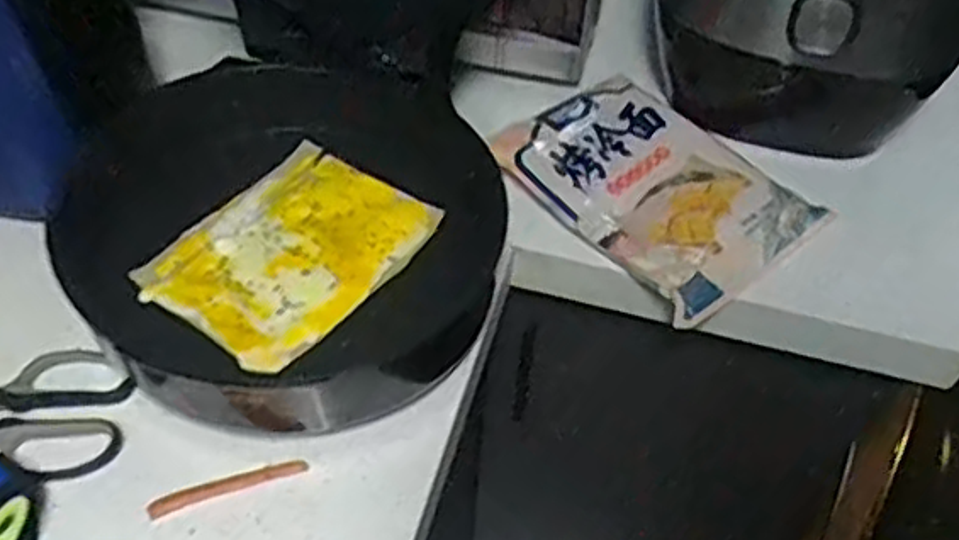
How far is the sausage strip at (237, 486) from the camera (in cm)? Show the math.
Endpoints: (146, 513), (307, 462)
True size ≈ 10.9 cm
Apparent size = √((307 - 146)² + (513 - 462)²) = 169 px
Focal length ≈ 950 px
Depth = focal length × true size / apparent size = 950 × 10.9 / 169 = 61.3 cm
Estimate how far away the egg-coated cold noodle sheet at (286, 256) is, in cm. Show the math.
Endpoints: (131, 280), (443, 214)
True size ≈ 22.8 cm
Apparent size = √((443 - 131)² + (280 - 214)²) = 319 px
Depth = focal length × true size / apparent size = 950 × 22.8 / 319 = 67.9 cm
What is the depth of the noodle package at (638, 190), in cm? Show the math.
Endpoints: (563, 100), (761, 278)
True size ≈ 22.7 cm
Apparent size = √((761 - 563)² + (278 - 100)²) = 266 px
Depth = focal length × true size / apparent size = 950 × 22.7 / 266 = 81.1 cm
